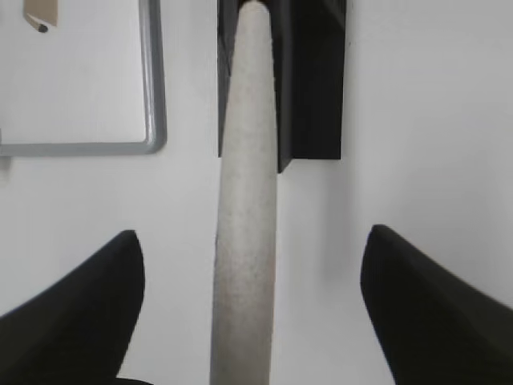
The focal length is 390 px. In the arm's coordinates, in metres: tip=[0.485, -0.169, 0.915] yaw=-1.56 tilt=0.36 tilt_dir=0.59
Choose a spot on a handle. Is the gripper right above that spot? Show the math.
Handle: pixel (244, 200)
Spot straight below the gripper: (254, 260)
Gap right in the image ≈ -0.001 m
Gap up in the image ≈ 0.021 m
Image right, in the arm's axes = (cos(yaw), sin(yaw)) = (cos(-1.56), sin(-1.56)) = (0.011, -1.000)
Image up, in the arm's axes = (-sin(yaw), cos(yaw)) = (1.000, 0.011)
Move = gap right · image right + gap up · image up = -0.001 · (0.011, -1.000) + 0.021 · (1.000, 0.011) = (0.021, 0.001) m
Target = tip + move = (0.485, -0.169) + (0.021, 0.001) = (0.506, -0.168) m
Length of the move = √(0.021² + 0.001²) = 0.021 m
Lined up (within 0.02 m)? 0.021 ≥ 0.02, so no
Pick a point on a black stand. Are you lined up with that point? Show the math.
Black stand: pixel (309, 79)
Spot straight below the gripper: (254, 260)
Gap right in the image ≈ 0.011 m
Gap up in the image ≈ 0.069 m
Image right, in the arm's axes = (cos(yaw), sin(yaw)) = (cos(-1.56), sin(-1.56)) = (0.011, -1.000)
Image up, in the arm's axes = (-sin(yaw), cos(yaw)) = (1.000, 0.011)
Move = gap right · image right + gap up · image up = 0.011 · (0.011, -1.000) + 0.069 · (1.000, 0.011) = (0.069, -0.010) m
Target = tip + move = (0.485, -0.169) + (0.069, -0.010) = (0.554, -0.179) m
Length of the move = √(0.069² + (-0.010)²) = 0.070 m
Lined up (within 0.02 m)? 0.070 ≥ 0.02, so no
